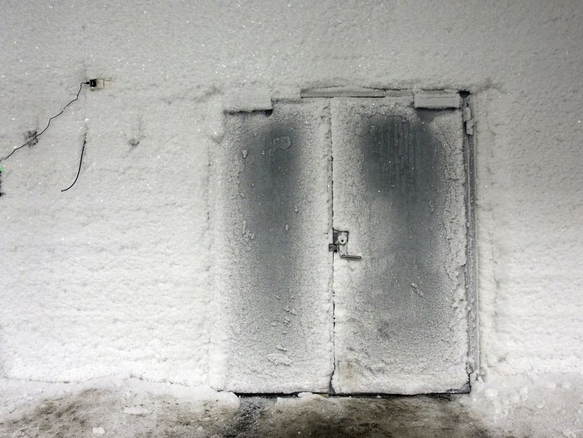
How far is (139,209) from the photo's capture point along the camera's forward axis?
2071mm

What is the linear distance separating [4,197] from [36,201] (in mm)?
179

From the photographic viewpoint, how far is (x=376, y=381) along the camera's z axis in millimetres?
1975

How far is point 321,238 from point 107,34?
1.56 metres

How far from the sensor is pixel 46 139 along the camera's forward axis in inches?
83.2

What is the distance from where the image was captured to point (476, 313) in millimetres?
1944

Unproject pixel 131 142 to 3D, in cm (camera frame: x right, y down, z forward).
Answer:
(-85, -41, 207)

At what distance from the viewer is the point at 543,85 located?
1891 mm

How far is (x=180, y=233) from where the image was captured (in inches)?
80.8

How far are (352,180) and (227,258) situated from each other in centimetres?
78

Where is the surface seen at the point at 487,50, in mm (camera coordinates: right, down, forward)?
(1015, -867, 1902)

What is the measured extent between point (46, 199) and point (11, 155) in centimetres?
30

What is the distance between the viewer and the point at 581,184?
1.89m

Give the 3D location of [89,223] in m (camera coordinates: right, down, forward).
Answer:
(-1.09, 0.03, 2.11)

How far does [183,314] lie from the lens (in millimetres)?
2062

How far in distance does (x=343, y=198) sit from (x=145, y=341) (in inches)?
51.8

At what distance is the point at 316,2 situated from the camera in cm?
195

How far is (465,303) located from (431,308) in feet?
0.59
